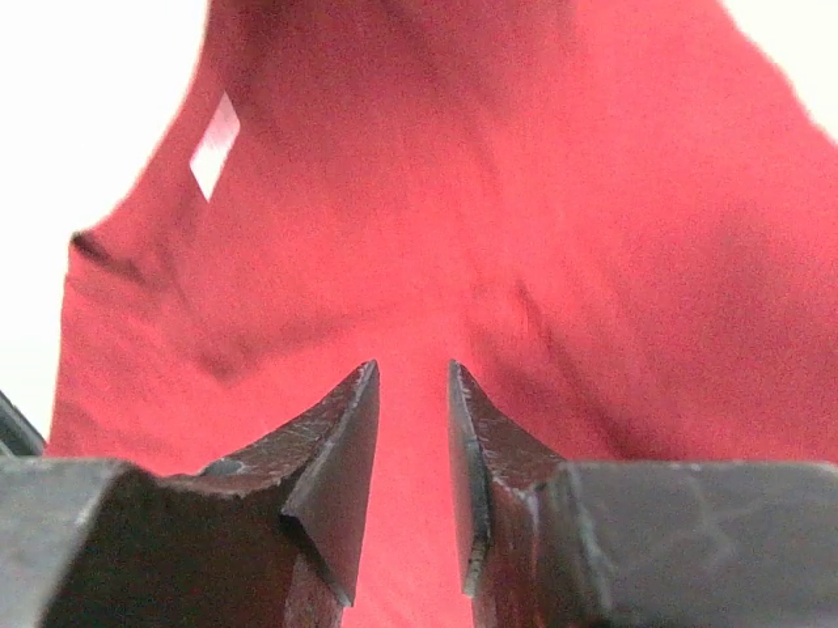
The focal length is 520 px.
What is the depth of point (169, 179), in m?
0.219
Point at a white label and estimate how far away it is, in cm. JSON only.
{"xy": [207, 160], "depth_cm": 20.9}
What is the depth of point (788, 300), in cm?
15.3
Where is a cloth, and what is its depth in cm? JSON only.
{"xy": [571, 199], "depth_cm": 16.7}
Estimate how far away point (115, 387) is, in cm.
26.5
